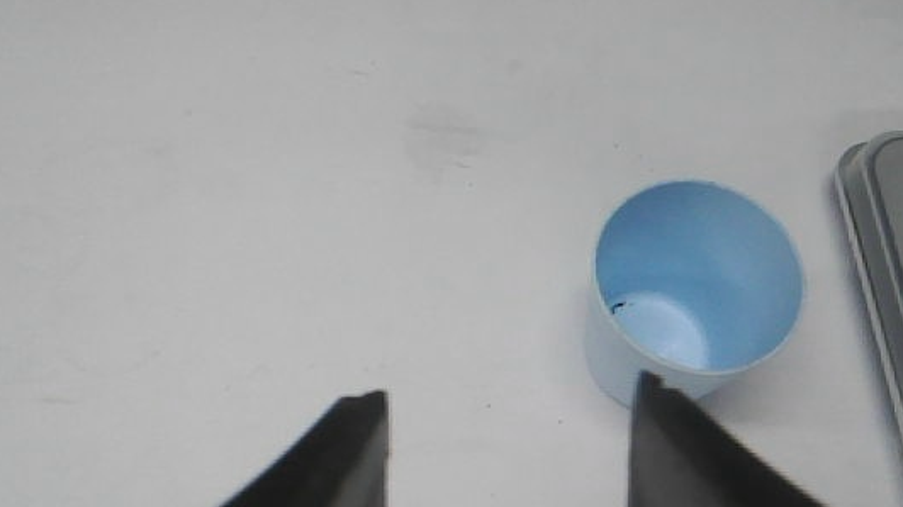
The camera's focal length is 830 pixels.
the cup at (698, 285) grasp width	7.7 cm
